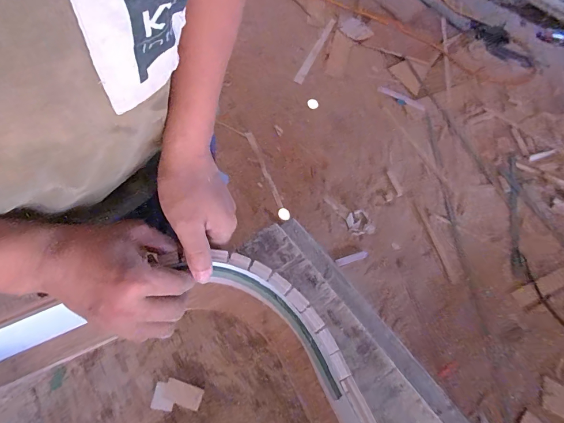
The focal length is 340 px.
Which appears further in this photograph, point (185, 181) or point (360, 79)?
point (360, 79)

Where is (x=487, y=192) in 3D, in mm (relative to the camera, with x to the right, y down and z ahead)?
(807, -82, 1413)

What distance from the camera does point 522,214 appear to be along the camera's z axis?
4.535 ft

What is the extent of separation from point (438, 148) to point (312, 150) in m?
0.539

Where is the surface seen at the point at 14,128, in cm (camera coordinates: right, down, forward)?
(-15.2, -4.7, 17.9)

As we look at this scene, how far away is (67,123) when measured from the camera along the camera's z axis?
19.8 cm

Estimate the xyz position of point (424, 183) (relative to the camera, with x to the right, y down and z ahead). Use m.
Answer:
(0.585, -0.121, 1.455)

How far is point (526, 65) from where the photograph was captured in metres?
1.606

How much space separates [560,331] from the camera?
1.228 m

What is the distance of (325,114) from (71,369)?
1.435 metres

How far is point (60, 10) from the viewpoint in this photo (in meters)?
0.154

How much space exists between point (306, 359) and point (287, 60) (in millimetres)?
1577

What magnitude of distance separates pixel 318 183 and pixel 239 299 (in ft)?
3.519

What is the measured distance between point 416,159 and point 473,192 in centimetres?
24.9

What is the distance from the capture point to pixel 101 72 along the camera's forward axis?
0.197 metres

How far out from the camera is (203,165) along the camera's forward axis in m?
0.314

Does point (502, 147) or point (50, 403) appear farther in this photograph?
point (502, 147)

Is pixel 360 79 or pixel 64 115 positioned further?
pixel 360 79

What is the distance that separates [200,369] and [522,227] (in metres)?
1.406

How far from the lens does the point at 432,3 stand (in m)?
1.786

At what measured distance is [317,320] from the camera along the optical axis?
1.073ft

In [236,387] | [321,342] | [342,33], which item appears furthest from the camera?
[342,33]

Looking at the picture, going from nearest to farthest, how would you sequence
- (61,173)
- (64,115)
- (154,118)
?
(64,115)
(61,173)
(154,118)
